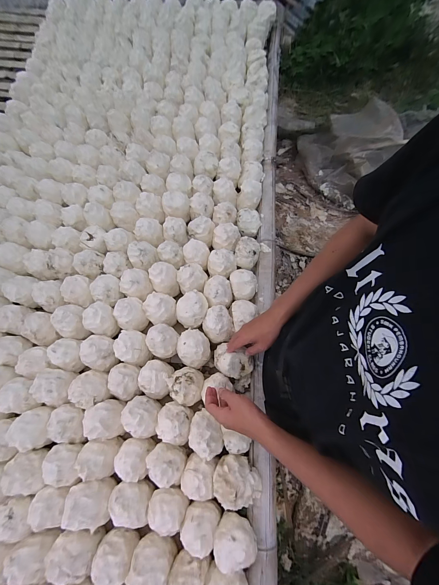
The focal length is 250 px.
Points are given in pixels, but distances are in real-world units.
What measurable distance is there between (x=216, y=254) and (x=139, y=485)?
578 millimetres

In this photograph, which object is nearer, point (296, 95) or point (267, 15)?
point (267, 15)

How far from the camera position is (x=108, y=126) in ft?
2.97

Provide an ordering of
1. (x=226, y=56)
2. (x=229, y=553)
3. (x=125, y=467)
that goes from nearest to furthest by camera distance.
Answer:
1. (x=229, y=553)
2. (x=125, y=467)
3. (x=226, y=56)

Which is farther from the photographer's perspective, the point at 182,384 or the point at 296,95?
the point at 296,95

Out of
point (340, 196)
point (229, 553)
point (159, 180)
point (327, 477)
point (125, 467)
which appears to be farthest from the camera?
point (340, 196)

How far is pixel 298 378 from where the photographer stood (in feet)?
1.25

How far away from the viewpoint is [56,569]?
1.533 feet

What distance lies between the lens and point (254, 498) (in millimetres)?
530

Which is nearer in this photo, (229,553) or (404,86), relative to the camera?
(229,553)

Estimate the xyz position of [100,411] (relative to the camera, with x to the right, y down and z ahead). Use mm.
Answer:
(-268, 270, 563)

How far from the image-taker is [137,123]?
0.89 meters

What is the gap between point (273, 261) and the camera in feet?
2.40

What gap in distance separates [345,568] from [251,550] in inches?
40.10

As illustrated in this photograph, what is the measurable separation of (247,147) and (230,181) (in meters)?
0.15

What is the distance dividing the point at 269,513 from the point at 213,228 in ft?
2.35

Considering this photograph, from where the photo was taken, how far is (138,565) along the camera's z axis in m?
0.48

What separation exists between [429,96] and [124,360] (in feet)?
7.13

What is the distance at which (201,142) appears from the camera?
2.817 ft

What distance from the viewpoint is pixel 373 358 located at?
0.751ft

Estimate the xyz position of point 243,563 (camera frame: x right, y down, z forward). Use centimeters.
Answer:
(4.5, 50.9, 46.7)

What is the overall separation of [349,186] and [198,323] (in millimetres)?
1328

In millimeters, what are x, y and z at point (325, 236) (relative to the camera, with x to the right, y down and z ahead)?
(602, -319, 1419)
